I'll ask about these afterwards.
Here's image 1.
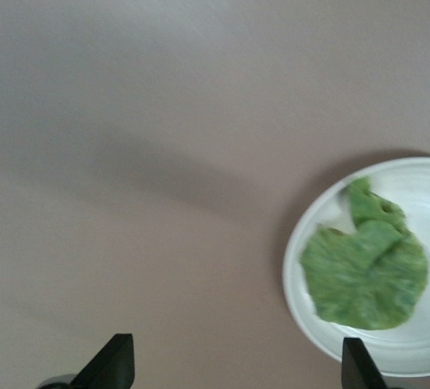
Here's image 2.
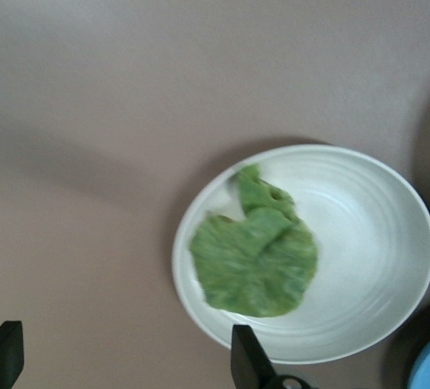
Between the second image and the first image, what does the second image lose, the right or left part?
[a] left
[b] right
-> [a]
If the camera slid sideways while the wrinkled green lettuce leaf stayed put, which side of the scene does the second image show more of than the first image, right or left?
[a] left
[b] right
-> [b]
